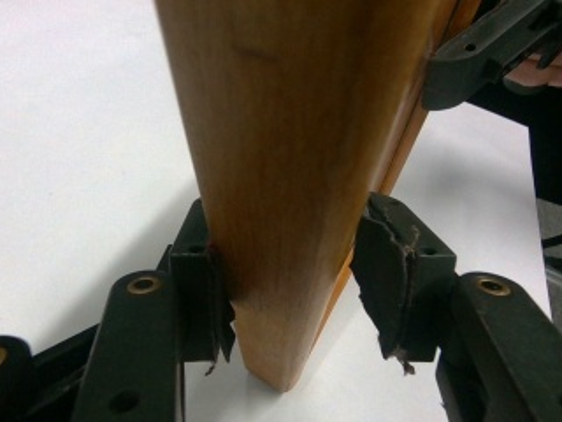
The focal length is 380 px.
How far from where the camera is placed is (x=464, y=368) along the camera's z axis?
7.0cm

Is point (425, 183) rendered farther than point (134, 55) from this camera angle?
No

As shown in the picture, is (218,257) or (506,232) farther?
(506,232)

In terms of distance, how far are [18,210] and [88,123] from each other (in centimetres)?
8.3

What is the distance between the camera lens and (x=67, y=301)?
166 millimetres

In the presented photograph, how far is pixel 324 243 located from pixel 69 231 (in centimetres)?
17.2

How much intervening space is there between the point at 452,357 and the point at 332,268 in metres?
0.028

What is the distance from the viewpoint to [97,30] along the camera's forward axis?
339 mm

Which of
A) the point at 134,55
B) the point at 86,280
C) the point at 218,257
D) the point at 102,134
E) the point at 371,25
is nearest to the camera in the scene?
the point at 371,25

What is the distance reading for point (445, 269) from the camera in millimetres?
75

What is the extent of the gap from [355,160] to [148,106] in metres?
0.262

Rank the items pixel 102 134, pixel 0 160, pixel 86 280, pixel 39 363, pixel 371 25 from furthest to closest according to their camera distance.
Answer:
pixel 102 134
pixel 0 160
pixel 86 280
pixel 39 363
pixel 371 25

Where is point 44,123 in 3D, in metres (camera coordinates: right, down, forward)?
(-0.155, -0.057, 0.240)

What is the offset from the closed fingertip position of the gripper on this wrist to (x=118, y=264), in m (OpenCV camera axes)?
(-0.084, 0.019, 0.071)

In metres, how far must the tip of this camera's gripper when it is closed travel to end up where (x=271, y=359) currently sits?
0.039

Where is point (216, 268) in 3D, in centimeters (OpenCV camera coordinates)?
(-1.4, 1.2, 8.1)

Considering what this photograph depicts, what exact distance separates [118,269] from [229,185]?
144 mm

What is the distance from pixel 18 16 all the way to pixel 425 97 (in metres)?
0.366

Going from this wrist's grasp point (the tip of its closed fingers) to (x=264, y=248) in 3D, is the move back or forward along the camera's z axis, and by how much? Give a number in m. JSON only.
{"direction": "back", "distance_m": 0.045}

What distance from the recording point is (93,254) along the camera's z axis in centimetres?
18.5

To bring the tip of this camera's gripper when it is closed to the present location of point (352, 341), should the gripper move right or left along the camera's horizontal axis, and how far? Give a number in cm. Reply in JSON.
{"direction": "right", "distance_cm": 3.1}

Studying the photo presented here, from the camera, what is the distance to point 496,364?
5.6 cm

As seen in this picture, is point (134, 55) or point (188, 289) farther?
point (134, 55)

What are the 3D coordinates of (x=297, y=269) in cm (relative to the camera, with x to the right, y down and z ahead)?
(0.3, 1.1, 7.1)

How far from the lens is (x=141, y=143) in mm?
248

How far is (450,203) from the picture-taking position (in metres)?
0.280

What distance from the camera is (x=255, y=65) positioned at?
0.043 meters
